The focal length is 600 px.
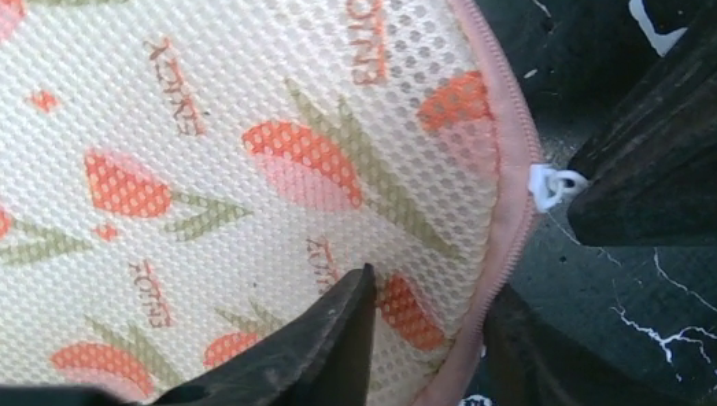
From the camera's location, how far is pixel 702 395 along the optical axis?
205mm

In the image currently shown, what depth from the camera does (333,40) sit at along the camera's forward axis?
0.429 feet

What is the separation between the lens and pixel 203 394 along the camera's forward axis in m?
0.076

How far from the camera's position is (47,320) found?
16.9cm

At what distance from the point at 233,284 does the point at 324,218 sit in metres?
0.032

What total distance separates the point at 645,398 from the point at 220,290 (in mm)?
116

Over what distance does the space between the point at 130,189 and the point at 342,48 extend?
0.067 meters

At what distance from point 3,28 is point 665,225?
0.152 m

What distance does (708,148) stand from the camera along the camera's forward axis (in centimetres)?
8.4

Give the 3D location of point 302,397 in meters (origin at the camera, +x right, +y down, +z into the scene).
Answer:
(-0.007, 0.025, 0.078)

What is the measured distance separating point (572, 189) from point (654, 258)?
0.104m

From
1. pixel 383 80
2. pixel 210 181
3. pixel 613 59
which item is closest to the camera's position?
pixel 383 80

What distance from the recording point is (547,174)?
0.115 meters

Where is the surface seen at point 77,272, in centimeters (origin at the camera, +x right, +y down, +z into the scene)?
(-7.3, 1.8, 16.5)

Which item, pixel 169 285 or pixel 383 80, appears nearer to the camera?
pixel 383 80

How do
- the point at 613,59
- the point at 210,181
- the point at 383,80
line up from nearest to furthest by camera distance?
1. the point at 383,80
2. the point at 210,181
3. the point at 613,59

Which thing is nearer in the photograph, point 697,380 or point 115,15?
point 115,15

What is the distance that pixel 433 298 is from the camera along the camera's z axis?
13.6 cm

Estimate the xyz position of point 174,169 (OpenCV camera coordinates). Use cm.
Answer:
(-4.5, -0.8, 15.4)

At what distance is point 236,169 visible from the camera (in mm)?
150

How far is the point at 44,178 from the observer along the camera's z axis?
0.160m

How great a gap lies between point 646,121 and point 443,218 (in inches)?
1.90

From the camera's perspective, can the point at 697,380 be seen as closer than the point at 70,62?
No
